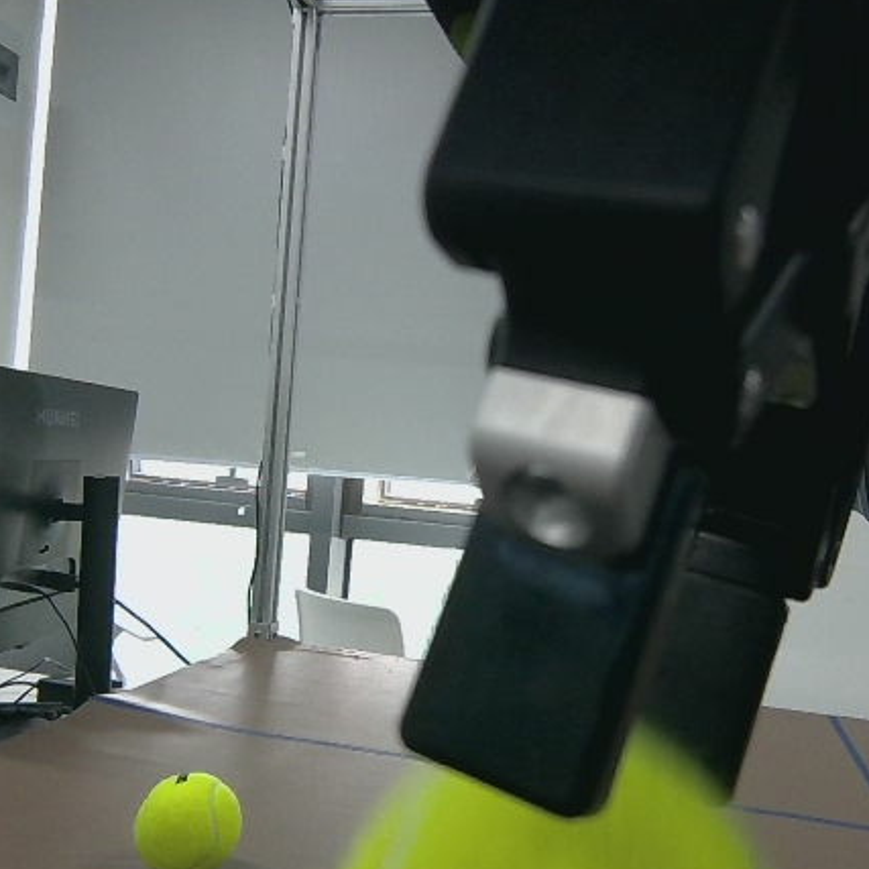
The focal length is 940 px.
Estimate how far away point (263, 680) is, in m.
1.14
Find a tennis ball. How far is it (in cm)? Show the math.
Position in the image: (190, 813)
Edges: (152, 790), (222, 860)
Apparent size = √((222 - 152)² + (860 - 790)²) = 99 px
Real size ≈ 6.6 cm
Depth = focal length × real size / apparent size = 940 × 6.6 / 99 = 62.7 cm
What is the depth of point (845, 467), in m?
0.18
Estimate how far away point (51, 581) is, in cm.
113.3
